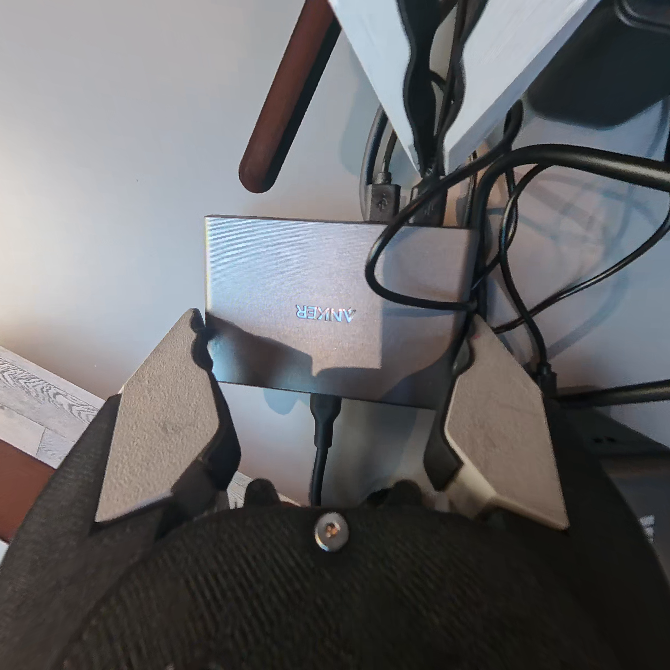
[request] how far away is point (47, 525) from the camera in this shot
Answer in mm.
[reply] About 54 mm.
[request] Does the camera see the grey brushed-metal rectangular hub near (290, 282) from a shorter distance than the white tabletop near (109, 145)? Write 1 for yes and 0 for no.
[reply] 1
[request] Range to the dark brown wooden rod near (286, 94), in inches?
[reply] Somewhere near 5.5 in.
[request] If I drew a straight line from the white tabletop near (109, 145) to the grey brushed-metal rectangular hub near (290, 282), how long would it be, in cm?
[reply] Around 13.3 cm.
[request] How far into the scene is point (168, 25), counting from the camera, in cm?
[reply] Point (168, 25) sits about 13.7 cm away.
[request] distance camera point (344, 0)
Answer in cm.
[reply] I'd say 7.5 cm.
